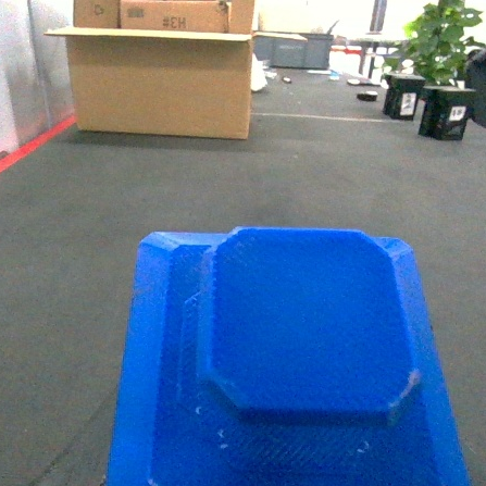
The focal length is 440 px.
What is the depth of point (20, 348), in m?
0.432
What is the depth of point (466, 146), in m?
1.212
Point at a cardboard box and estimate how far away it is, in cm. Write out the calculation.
Location: (204, 16)
Edges: (121, 16), (227, 16)
Apparent size = 227 − 121 = 106 px
True size ≈ 25.9 cm
Depth = focal length × true size ÷ apparent size = 440 × 25.9 ÷ 106 = 107.5 cm
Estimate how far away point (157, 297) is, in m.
0.068
